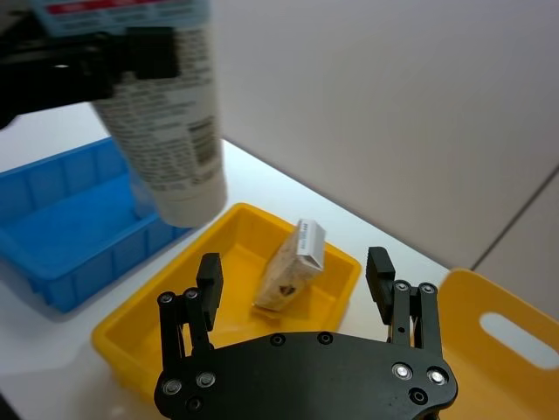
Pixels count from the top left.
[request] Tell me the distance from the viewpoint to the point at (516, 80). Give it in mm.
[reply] About 394 mm
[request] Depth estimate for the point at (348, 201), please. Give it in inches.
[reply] About 24.1 in
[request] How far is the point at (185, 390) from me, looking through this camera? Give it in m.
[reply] About 0.102 m
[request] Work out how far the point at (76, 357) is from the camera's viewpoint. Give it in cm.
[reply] About 33.3 cm
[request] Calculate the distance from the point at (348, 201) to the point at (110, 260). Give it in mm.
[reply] About 395 mm
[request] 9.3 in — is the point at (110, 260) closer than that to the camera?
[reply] No
